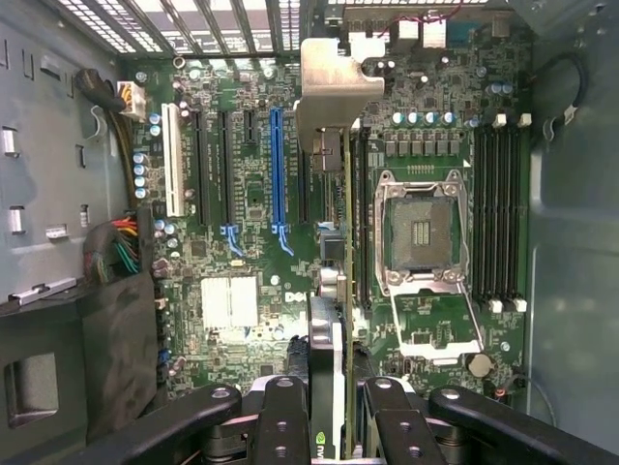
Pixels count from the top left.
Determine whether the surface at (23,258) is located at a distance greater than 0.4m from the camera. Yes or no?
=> no
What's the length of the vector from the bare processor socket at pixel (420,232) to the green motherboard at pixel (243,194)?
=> about 0.15m
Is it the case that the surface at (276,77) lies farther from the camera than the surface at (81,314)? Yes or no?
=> yes
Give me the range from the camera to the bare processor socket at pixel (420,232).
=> about 0.31m
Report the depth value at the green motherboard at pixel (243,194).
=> about 0.31m
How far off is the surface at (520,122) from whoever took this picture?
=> about 0.29m
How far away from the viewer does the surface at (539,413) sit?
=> about 0.31m
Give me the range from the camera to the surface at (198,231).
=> about 0.31m
